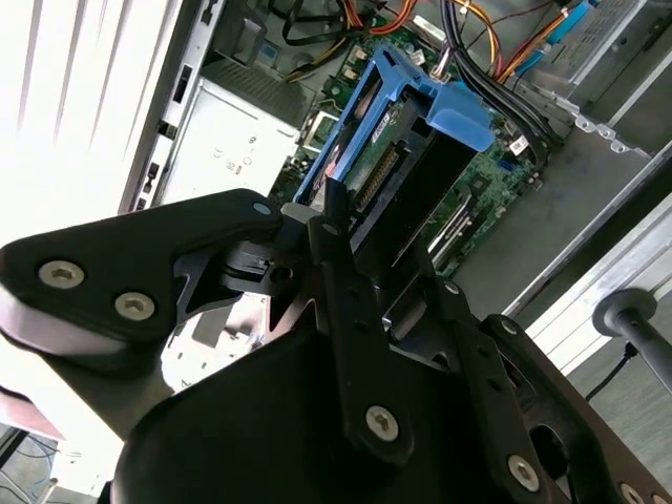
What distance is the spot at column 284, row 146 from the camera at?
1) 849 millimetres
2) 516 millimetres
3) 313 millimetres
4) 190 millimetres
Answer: 3
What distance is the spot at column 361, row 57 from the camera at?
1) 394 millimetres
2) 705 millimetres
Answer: 1
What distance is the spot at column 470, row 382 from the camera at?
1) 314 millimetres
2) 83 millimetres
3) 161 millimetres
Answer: 2
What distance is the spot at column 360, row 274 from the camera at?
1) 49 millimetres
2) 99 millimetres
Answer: 2
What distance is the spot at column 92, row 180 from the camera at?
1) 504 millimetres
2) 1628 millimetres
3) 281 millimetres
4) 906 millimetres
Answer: 1
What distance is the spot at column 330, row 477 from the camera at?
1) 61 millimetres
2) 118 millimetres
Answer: 1
